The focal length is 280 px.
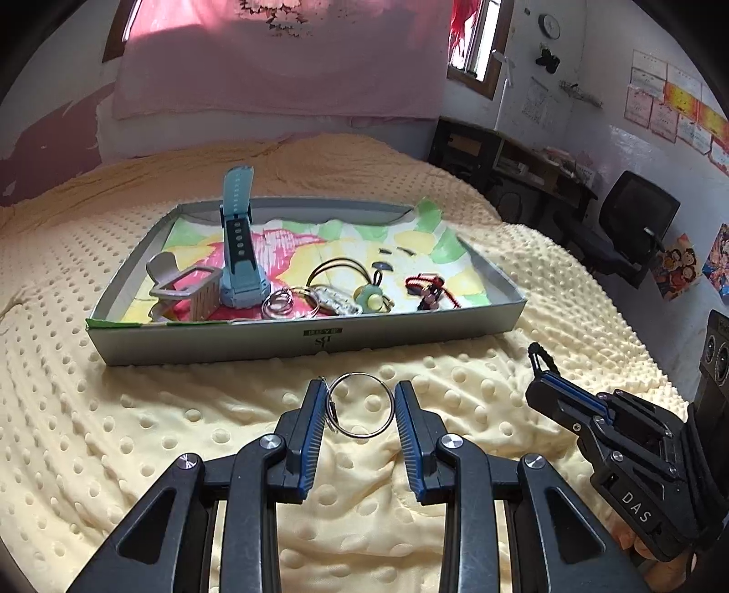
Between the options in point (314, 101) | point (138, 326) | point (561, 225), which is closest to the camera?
point (138, 326)

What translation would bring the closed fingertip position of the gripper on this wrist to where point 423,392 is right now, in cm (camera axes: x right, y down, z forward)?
(3.7, 0.9, 2.8)

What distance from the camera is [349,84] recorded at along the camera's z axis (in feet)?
2.615

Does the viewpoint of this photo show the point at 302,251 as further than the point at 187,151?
No

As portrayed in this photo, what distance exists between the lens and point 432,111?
940 mm

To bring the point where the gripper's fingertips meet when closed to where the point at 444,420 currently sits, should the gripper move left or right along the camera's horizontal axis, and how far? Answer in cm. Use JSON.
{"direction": "right", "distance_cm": 4.8}

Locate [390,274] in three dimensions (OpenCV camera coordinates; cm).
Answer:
(3.0, -4.3, 27.5)

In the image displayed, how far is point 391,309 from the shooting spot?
8.97 inches

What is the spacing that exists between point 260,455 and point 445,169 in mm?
1309

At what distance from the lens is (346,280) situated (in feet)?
0.829

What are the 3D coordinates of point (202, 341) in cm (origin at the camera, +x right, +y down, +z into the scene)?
(-9.2, 1.3, 14.4)

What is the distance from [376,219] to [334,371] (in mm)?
284

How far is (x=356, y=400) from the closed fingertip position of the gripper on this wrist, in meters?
0.028

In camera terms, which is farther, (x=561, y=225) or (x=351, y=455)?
(x=561, y=225)

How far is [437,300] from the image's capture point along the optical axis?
24.9 cm

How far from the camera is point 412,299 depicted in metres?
0.246

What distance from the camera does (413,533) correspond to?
0.100 meters

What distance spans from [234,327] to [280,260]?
0.453ft

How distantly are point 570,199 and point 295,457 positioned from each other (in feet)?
5.635

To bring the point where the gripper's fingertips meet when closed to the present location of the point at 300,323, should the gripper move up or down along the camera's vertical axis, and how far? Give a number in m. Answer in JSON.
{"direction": "up", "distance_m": 0.032}

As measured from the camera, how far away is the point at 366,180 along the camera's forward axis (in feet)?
1.934

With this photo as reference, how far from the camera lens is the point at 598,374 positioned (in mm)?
222

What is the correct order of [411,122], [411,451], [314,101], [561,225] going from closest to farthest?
[411,451]
[314,101]
[411,122]
[561,225]

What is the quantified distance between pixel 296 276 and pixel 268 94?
95.0 cm

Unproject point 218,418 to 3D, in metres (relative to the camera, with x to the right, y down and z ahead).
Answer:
(-0.078, 0.054, 0.133)

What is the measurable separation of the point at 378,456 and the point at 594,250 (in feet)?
4.324

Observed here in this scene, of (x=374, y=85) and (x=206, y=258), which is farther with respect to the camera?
(x=374, y=85)
